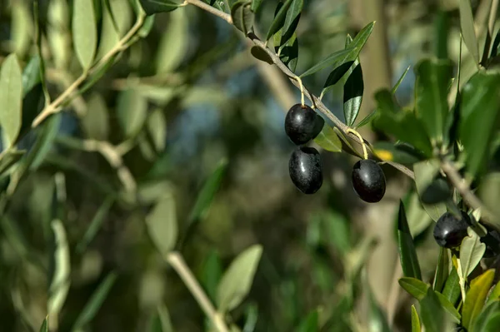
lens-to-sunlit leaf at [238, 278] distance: 22.1 inches
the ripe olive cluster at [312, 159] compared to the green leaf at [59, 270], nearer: the ripe olive cluster
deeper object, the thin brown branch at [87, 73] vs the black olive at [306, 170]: the thin brown branch
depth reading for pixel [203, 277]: 22.3 inches
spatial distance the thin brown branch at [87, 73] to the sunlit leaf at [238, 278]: 5.4 inches
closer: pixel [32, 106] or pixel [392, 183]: pixel [32, 106]
